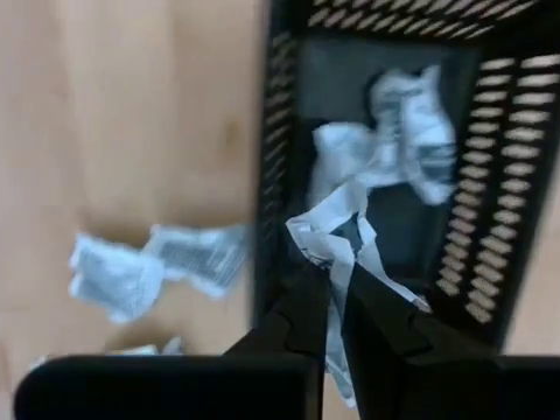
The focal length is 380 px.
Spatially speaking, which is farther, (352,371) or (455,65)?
(455,65)

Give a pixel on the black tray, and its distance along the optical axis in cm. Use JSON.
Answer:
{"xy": [502, 175], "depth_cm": 15.9}

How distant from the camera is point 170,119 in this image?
0.181 metres

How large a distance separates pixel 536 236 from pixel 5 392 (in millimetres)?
294

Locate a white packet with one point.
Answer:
(320, 228)

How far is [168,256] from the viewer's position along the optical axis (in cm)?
18.8

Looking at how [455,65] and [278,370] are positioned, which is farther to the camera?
[455,65]

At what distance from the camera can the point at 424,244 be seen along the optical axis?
201mm

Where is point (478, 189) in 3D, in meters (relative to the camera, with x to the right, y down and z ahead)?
(0.093, -0.010, 0.172)

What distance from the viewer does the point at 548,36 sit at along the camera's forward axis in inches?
5.34

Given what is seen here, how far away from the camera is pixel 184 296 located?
21.0 centimetres

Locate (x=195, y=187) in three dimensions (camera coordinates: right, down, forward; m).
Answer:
(-0.042, -0.011, 0.191)

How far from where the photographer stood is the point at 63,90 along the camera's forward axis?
0.176 metres

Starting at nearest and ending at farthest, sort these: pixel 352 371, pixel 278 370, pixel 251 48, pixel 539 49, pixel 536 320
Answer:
pixel 278 370
pixel 352 371
pixel 539 49
pixel 251 48
pixel 536 320

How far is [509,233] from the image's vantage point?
6.11 inches

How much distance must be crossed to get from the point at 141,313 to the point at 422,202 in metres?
0.159

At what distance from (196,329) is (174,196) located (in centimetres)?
7.9

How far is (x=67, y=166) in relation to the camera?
7.33 inches

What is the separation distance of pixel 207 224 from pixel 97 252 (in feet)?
0.175
